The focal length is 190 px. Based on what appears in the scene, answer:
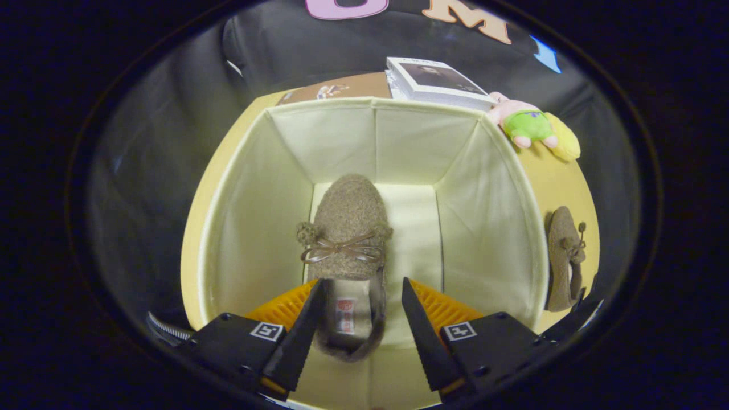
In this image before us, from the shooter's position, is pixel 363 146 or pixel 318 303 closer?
pixel 318 303

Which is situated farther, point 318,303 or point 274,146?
point 274,146

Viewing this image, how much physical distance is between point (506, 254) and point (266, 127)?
227 mm

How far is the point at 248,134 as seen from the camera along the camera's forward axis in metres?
0.110

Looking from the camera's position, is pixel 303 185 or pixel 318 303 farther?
pixel 303 185

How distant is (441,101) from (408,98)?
0.059 meters

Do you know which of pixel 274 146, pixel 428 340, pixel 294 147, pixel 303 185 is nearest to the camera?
pixel 428 340

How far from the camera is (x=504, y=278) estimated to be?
10.3 centimetres

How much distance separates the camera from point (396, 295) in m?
0.211

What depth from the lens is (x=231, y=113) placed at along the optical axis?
0.545 meters

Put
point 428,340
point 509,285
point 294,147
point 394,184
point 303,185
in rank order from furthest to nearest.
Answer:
point 394,184
point 303,185
point 294,147
point 509,285
point 428,340

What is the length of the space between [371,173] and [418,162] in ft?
0.221

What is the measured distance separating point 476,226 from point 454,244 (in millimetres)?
54

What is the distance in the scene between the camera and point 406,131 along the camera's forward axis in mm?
161

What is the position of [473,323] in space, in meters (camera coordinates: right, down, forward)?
(0.049, 0.060, 0.062)

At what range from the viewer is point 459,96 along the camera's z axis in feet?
0.766

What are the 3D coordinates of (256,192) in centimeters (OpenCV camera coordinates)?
(-9.2, -1.8, 13.1)

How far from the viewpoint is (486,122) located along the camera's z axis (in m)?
0.119

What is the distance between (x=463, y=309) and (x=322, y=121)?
196 millimetres

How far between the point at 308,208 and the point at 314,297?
0.168 metres

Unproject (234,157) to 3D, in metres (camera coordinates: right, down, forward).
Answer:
(-0.094, -0.044, 0.101)

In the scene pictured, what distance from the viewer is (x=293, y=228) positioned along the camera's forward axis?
0.669ft

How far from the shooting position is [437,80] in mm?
255
